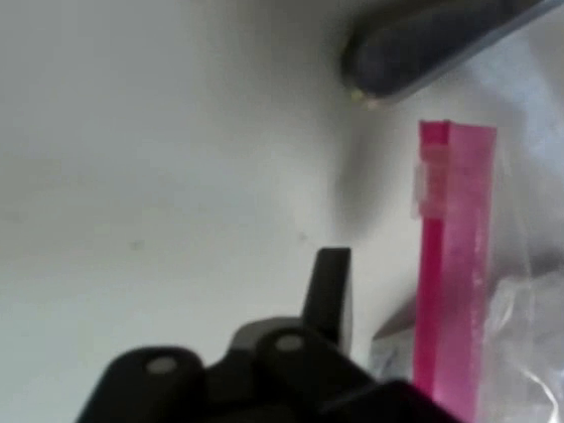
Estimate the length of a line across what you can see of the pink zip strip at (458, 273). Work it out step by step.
True size ≈ 1.3 cm
Opposite edges: (419, 272), (485, 274)
Size in the image = √((485 - 419)² + (274 - 272)²) = 66 px
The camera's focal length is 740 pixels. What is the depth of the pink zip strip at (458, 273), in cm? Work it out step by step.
Depth = focal length · true size / size in the image = 740 · 1.3 / 66 = 14.6 cm
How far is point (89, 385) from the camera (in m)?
0.158
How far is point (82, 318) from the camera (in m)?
0.150
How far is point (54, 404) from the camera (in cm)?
15.6
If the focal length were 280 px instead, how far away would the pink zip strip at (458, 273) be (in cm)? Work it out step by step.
Depth = focal length · true size / size in the image = 280 · 1.3 / 66 = 5.5 cm
